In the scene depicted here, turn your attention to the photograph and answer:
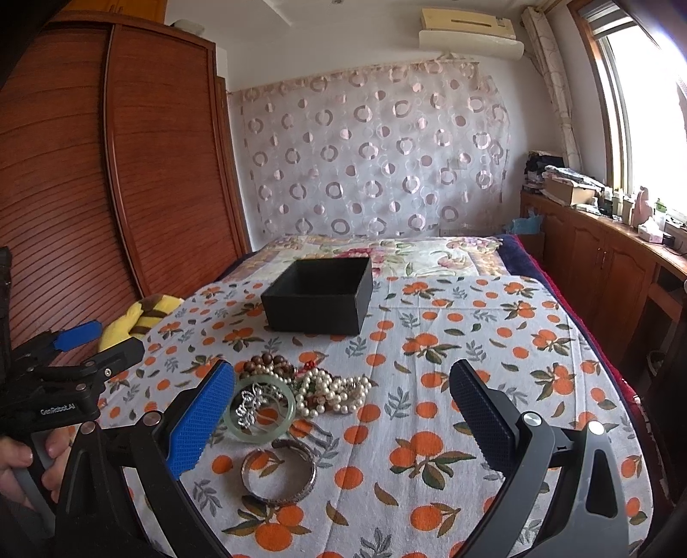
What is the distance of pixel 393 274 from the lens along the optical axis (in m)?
1.11

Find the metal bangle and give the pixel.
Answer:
(279, 474)

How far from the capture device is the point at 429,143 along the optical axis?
5.884 ft

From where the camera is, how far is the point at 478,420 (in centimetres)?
7.6

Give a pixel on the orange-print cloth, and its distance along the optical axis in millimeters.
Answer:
(451, 344), 286 millimeters

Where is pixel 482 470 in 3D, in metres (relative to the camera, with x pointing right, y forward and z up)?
(0.107, 0.146, -0.138)

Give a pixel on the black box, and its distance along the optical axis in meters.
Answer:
(318, 296), 0.312 meters

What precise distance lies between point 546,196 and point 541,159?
0.34m

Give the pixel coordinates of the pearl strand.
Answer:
(333, 393)

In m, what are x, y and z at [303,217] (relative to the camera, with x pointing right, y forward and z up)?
(-0.346, 2.304, 0.643)

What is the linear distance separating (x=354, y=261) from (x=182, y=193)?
1020 mm

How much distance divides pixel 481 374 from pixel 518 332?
9.7 centimetres

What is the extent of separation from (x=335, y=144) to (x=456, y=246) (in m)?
1.34

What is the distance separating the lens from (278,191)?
2.23 metres

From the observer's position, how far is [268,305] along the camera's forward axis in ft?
1.10

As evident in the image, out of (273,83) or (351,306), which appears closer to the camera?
(351,306)

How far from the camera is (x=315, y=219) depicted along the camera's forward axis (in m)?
2.29

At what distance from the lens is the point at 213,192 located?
1215mm

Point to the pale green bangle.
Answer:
(262, 410)

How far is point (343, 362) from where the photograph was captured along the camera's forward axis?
11.31 inches

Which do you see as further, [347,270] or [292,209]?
[292,209]

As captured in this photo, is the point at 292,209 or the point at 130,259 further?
the point at 292,209
